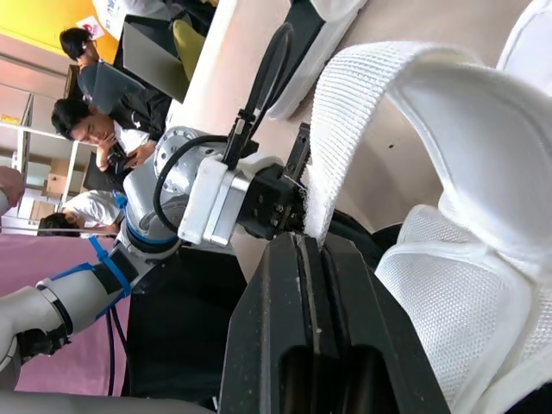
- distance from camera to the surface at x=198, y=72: 79.4 cm
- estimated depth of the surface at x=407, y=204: 21.7 cm
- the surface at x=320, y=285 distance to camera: 6.7 cm
